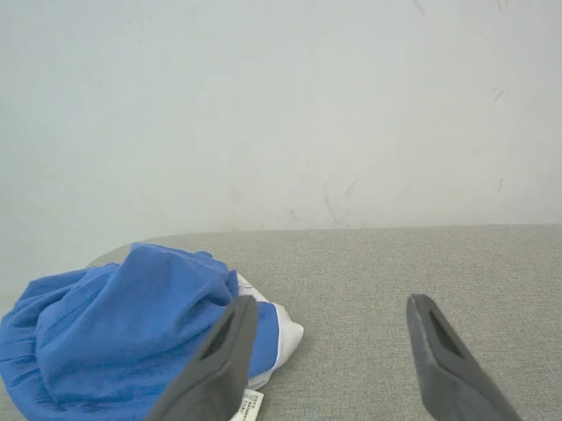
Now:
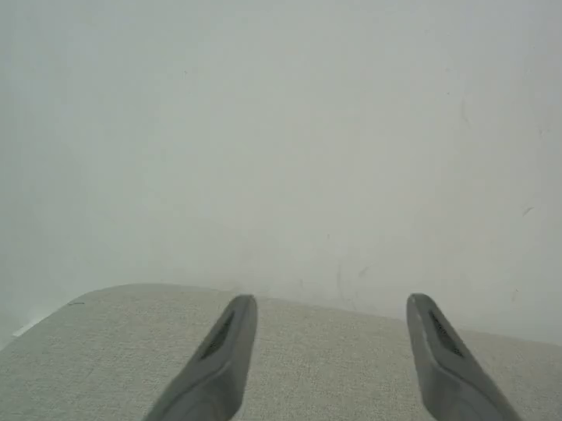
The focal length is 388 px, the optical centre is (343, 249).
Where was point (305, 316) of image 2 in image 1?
[296, 236]
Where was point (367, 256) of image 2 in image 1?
[350, 172]
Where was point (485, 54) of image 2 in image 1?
out of view
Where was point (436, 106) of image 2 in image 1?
[386, 1]
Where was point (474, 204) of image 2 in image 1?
[444, 99]
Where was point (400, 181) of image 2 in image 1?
[366, 89]
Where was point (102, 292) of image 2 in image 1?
[107, 252]
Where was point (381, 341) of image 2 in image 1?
[368, 245]
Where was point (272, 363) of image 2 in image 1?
[269, 281]
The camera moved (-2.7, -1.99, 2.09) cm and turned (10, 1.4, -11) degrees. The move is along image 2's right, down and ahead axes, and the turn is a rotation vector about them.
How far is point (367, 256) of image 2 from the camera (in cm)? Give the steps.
Match in image 1: (350, 172)
Lens distortion: small
With the camera's turn undone = (350, 172) rotated by (-10, -1.4, 11) degrees = (348, 242)
Parallax in x = 348 - 367 = -19 px
Pixels from centre = 348 - 343 = 5 px
Depth = (focal length × move right - pixels from centre × move ahead) / parallax = (388 × (-2.7) - 5 × 2.09) / (-19) = (-1047.6 - 10.45) / (-19) = -1058.05 / (-19) = 55.7 cm
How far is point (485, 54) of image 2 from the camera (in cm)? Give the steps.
Match in image 1: out of view, so can't triangulate
Depth by eye ≈ 44.0 cm
